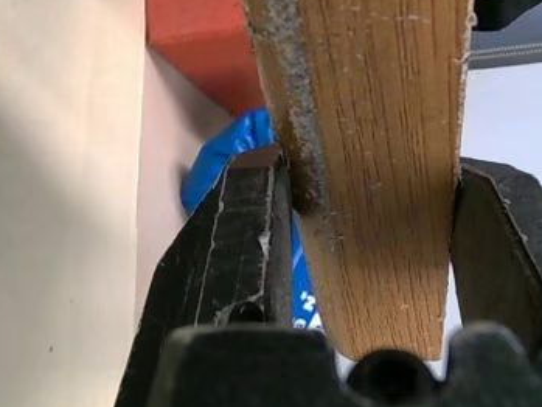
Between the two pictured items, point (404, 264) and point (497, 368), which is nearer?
point (497, 368)

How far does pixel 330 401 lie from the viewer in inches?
2.23

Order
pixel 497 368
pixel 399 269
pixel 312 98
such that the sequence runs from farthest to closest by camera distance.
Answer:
pixel 399 269 > pixel 312 98 > pixel 497 368

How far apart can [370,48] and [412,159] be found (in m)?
0.021

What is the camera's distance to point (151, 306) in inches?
2.78

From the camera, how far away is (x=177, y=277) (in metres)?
0.072

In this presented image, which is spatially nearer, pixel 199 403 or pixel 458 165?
pixel 199 403

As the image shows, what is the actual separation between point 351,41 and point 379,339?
81mm

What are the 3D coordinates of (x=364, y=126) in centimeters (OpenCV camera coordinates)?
(1.3, -1.1, 8.6)

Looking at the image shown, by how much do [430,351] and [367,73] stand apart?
8.4 centimetres

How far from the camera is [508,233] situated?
7.6 cm

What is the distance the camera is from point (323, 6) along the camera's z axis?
7.3cm

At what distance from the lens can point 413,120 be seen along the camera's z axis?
8.4cm

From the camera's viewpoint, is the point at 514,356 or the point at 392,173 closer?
the point at 514,356

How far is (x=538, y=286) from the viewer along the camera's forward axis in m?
0.067

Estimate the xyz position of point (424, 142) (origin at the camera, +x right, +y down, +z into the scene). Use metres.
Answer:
(0.022, -0.009, 0.087)

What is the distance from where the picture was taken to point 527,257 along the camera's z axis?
0.071m

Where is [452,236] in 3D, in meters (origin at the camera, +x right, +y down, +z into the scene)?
(0.032, 0.006, 0.105)

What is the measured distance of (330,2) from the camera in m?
0.072

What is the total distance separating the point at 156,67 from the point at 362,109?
11.04 inches

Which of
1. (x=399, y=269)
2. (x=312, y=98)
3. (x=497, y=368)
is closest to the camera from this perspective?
(x=497, y=368)

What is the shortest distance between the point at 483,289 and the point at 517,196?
0.047 feet

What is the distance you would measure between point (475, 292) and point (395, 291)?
29mm
